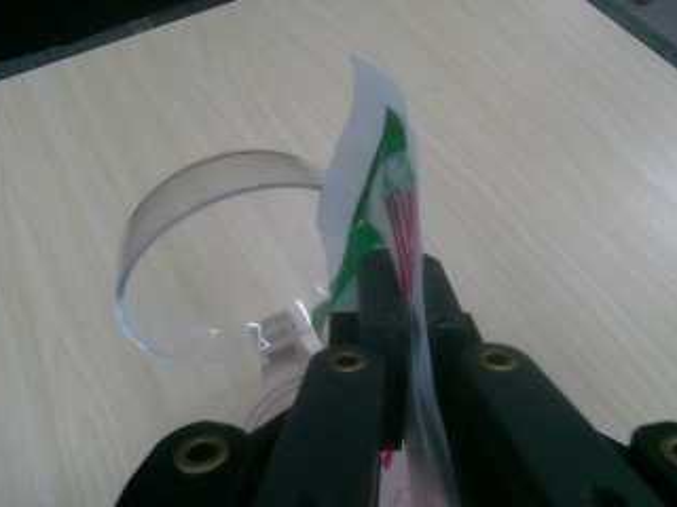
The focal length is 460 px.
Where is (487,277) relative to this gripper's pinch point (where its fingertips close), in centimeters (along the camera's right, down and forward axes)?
(8.6, 1.0, 18.8)

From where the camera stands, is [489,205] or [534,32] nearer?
[489,205]

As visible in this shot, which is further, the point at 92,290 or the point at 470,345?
the point at 92,290

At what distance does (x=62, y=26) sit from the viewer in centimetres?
99.2

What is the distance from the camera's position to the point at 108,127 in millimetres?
355

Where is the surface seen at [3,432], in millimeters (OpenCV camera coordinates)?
(-185, 99, 257)

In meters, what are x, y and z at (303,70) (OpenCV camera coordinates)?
(-0.029, -0.152, 0.382)

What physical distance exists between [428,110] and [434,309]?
312 millimetres

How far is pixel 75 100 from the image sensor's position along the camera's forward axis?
367mm

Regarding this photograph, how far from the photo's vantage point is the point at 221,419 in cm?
26.0

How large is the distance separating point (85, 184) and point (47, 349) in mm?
119

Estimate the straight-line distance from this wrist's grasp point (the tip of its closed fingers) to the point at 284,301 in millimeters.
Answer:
187

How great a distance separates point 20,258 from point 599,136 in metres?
0.429

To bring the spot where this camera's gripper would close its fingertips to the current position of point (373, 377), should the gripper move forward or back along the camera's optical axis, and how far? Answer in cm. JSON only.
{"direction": "back", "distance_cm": 4.5}

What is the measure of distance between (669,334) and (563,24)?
0.294 m

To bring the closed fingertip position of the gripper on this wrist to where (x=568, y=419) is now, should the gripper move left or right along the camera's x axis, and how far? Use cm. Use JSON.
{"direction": "right", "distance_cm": 1.7}

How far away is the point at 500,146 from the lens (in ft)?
1.146

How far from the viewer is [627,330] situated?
11.22 inches

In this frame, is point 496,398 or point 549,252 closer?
point 496,398

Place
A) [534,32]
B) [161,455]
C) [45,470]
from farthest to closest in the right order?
[534,32] > [45,470] > [161,455]

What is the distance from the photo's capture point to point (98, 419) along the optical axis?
0.260 meters

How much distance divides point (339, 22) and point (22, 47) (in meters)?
0.940

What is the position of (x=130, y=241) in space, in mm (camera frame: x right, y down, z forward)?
(-55, -3, 123)

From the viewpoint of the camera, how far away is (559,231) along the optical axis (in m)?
0.317

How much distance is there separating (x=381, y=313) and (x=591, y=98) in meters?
0.381

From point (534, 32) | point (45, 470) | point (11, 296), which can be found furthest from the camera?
point (534, 32)

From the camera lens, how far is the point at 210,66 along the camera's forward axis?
1.261 ft
